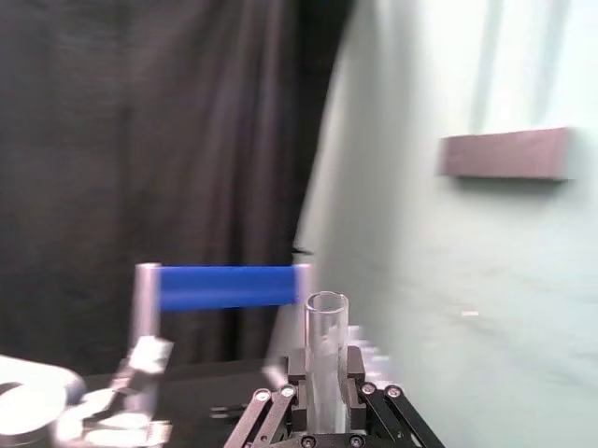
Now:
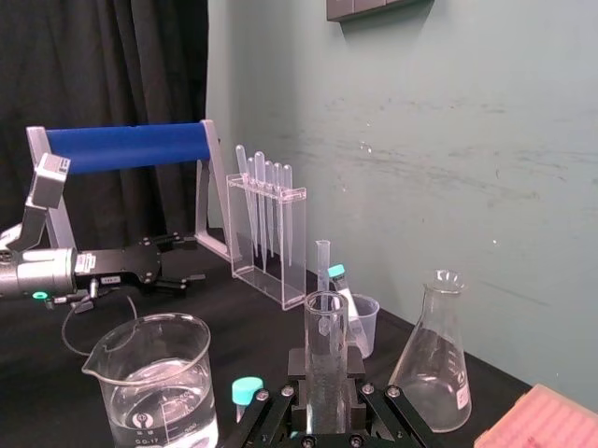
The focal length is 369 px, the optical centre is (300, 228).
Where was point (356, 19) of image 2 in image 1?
[476, 179]
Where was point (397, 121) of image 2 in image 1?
[508, 294]
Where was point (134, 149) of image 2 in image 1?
[229, 290]
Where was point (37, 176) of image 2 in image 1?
[134, 364]
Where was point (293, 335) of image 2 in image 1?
out of view
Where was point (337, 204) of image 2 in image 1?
[424, 358]
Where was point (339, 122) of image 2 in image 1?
[439, 273]
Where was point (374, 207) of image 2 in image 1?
[468, 378]
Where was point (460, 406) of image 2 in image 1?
out of view
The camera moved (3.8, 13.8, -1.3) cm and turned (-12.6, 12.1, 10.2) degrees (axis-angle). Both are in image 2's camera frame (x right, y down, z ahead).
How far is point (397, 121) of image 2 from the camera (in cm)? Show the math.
Same point in image 1: (508, 294)
Lens distortion: small
With the camera's turn undone = (508, 294) rotated by (12.6, -12.1, -10.2) degrees = (415, 182)
Shift in y = 182 - 121 = 61 px
Pixels from centre = 182 - 228 = -46 px
Depth = (focal length × move down - pixels from centre × move ahead) / shift = (369 × 13.8 - (-46) × (-1.3)) / 61 = (5092.2 - 59.8) / 61 = 5032.4 / 61 = 82.5 cm
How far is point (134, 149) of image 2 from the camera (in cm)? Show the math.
Same point in image 1: (229, 290)
Lens distortion: small
With the camera's turn undone = (229, 290) rotated by (12.6, -12.1, -10.2) degrees = (151, 229)
Shift in y = 229 - 149 = 80 px
Pixels from centre = 229 - 228 = 1 px
Depth = (focal length × move down - pixels from centre × move ahead) / shift = (369 × 13.8 - 1 × (-1.3)) / 80 = (5092.2 - (-1.3)) / 80 = 5093.5 / 80 = 63.7 cm
